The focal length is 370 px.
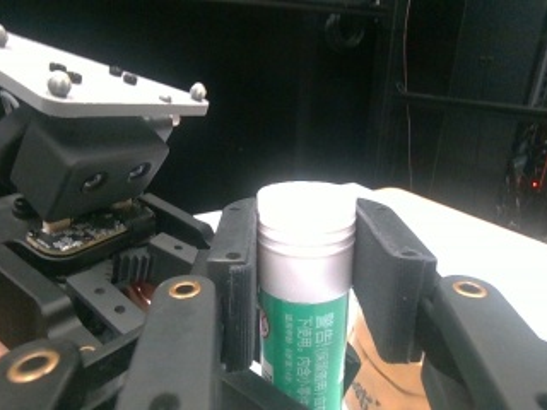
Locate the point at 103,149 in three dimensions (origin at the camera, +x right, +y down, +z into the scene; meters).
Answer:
(-0.052, -0.017, 0.113)

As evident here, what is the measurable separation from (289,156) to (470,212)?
77.0 cm

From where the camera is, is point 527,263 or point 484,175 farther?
point 484,175

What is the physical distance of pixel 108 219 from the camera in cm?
14.1

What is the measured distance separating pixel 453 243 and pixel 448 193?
1.090 m

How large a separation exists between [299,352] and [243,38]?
115.9 centimetres

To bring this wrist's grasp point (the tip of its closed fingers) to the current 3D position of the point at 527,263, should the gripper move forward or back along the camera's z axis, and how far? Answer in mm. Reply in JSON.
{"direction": "forward", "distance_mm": 299}

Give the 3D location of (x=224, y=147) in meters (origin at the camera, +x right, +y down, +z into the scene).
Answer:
(-0.157, -0.183, 1.188)

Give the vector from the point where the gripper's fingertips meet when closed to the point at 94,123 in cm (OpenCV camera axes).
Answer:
(-6.3, -3.3, 0.5)

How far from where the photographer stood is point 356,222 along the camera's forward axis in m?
0.088

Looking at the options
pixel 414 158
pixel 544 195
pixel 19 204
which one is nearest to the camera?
pixel 19 204

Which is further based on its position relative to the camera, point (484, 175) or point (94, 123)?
point (484, 175)

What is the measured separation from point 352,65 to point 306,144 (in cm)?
33.5

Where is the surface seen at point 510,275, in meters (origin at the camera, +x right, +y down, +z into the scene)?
(0.243, 0.073, 0.385)

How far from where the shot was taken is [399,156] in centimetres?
149.9

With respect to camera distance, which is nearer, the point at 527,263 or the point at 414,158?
the point at 527,263

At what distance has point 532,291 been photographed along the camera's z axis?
14.17 inches

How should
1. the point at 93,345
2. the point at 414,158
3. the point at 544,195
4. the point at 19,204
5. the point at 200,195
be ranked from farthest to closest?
the point at 544,195
the point at 414,158
the point at 200,195
the point at 19,204
the point at 93,345

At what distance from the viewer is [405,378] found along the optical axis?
175mm

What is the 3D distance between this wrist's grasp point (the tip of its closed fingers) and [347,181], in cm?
143.4

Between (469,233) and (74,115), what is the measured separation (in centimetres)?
49.5

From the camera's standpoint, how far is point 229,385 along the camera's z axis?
97mm

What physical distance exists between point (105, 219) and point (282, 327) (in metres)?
0.081

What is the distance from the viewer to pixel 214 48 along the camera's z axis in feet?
3.553

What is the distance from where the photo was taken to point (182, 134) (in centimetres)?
110.2

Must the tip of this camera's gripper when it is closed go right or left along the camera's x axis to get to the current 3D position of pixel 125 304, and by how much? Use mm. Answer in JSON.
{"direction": "left", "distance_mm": 52}

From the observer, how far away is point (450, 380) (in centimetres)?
6.4
